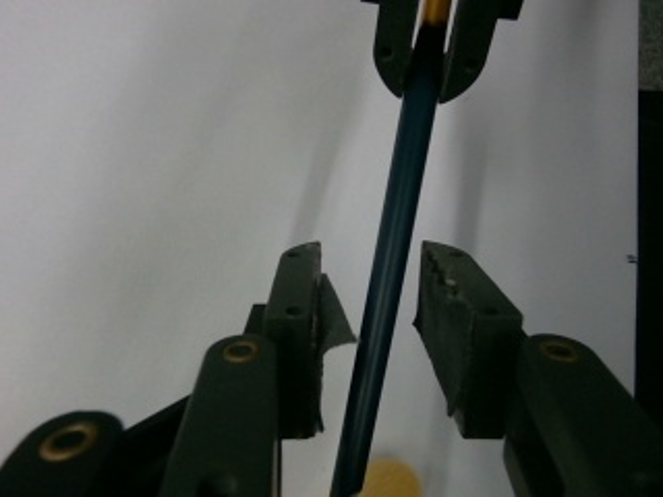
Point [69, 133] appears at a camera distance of 0.203 metres.
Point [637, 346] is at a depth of 0.163 metres.
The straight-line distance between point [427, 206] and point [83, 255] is 0.137 metres.
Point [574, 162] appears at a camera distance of 0.171 metres.
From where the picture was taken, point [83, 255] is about 0.179 metres away.
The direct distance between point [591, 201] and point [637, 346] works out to 0.056 metres.
